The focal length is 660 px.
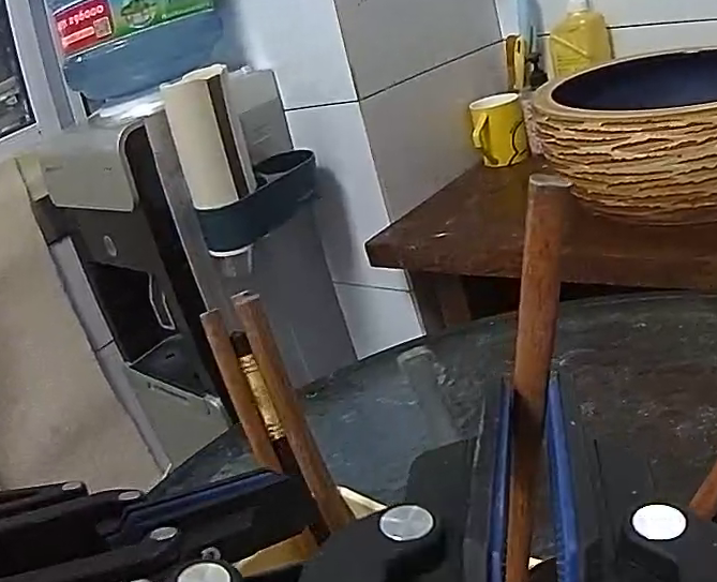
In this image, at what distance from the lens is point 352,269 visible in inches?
42.41

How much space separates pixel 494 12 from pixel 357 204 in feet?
1.49

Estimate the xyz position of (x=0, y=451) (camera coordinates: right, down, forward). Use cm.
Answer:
(-64.7, 28.9, 102.0)

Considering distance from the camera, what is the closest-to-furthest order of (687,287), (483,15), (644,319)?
(644,319)
(687,287)
(483,15)

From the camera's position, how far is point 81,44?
2.777ft

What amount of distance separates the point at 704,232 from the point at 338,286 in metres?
0.63

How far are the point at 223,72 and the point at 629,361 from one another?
22.94 inches

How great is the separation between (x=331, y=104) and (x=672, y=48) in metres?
0.56

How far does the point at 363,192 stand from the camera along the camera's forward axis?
97.1 cm

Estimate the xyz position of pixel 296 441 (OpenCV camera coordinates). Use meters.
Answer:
(-0.025, 0.055, 0.241)

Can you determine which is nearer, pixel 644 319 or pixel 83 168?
pixel 644 319

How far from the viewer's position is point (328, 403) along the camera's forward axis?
59.7 cm

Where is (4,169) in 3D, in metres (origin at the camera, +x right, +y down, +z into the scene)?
(-0.618, -0.181, 1.002)

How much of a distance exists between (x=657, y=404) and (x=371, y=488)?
0.22 metres

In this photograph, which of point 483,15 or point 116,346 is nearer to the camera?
point 483,15

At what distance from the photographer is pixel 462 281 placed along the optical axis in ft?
2.87

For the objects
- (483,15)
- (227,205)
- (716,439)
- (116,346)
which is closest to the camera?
(716,439)

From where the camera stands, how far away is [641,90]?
86.6cm

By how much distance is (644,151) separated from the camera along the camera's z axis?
62.4 centimetres

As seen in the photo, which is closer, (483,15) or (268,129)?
(268,129)

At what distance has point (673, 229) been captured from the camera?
677 millimetres

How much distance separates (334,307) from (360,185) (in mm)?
253

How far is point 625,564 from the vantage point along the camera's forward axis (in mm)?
74
